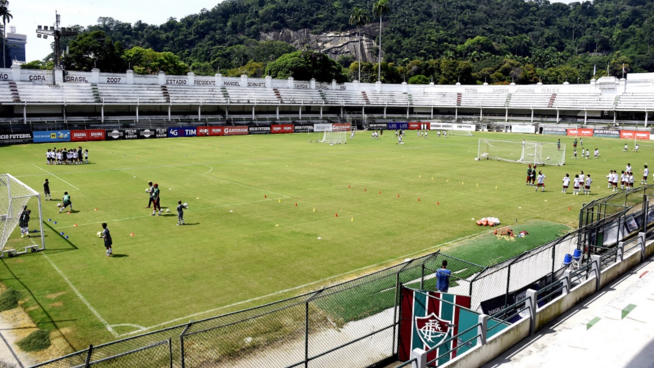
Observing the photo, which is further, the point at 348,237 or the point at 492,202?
the point at 492,202

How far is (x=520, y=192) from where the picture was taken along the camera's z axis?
103 ft

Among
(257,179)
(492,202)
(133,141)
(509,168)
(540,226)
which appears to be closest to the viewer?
(540,226)

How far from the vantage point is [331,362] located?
10906mm

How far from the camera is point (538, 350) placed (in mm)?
11266

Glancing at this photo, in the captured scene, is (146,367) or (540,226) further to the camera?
(540,226)

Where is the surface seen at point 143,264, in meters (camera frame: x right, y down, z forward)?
(-6.28, 2.77, 17.61)

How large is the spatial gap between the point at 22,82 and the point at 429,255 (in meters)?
73.5

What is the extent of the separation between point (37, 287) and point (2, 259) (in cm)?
380

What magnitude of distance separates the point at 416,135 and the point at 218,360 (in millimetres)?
69108

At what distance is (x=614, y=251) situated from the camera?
16391 millimetres

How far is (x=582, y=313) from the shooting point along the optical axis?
13.1m

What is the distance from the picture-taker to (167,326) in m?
13.0

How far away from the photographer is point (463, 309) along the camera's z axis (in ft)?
33.9

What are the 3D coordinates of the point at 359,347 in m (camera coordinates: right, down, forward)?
(0.73, 3.63, 11.45)

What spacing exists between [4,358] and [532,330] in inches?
470

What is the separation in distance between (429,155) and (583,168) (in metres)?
13.7

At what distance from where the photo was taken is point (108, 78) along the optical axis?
77500 mm

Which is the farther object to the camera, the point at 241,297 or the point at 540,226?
the point at 540,226

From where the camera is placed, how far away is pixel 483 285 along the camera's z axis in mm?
12586

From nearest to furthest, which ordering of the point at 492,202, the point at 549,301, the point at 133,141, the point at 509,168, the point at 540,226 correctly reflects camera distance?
the point at 549,301 < the point at 540,226 < the point at 492,202 < the point at 509,168 < the point at 133,141

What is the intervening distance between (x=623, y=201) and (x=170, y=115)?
6976 centimetres

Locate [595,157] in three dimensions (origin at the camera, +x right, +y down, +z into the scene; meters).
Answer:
(25.92, -2.55, 49.75)
